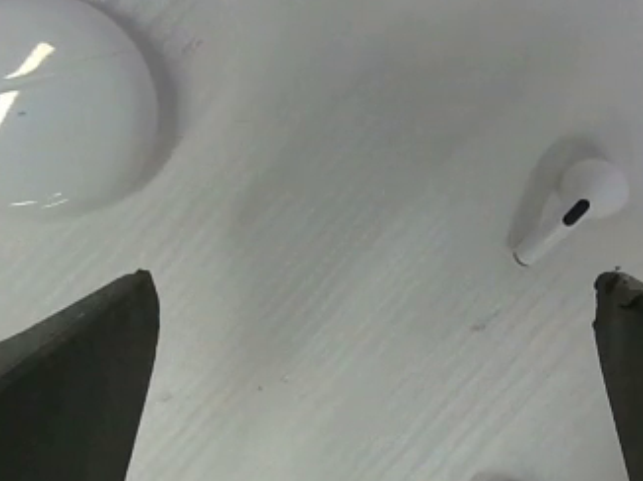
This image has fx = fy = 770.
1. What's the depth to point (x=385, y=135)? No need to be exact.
It's roughly 7 inches from the lens.
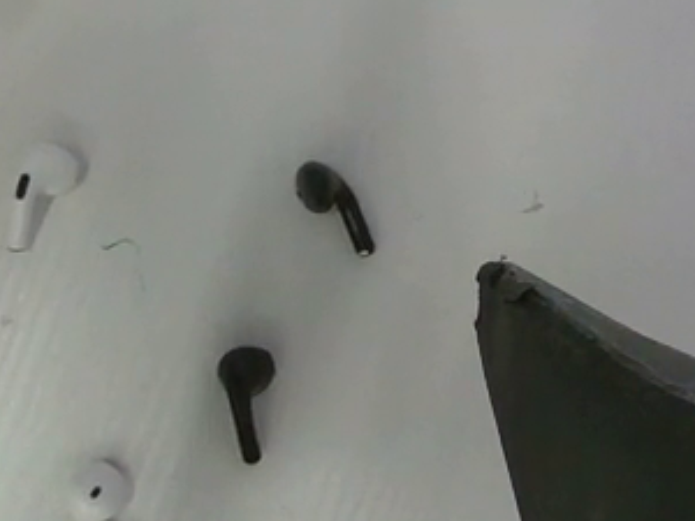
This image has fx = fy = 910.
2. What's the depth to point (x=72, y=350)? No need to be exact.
It's roughly 10 inches from the lens.
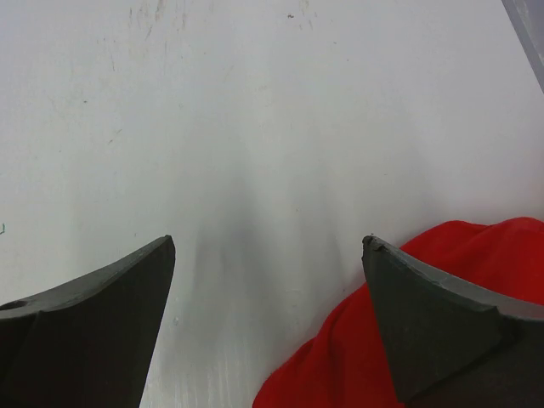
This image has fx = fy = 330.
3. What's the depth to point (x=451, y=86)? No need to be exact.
It's roughly 9 inches from the lens.
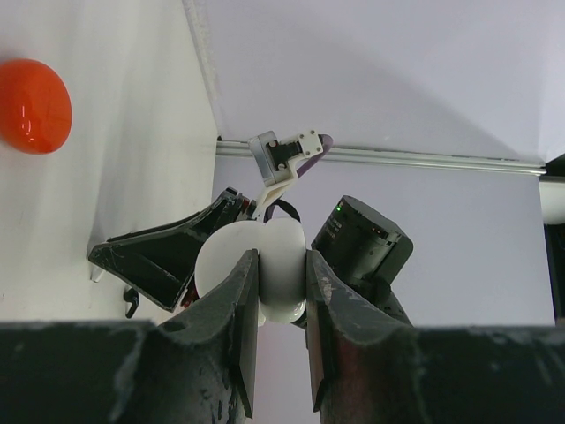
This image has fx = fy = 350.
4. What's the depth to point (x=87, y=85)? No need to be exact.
It's roughly 10 inches from the lens.
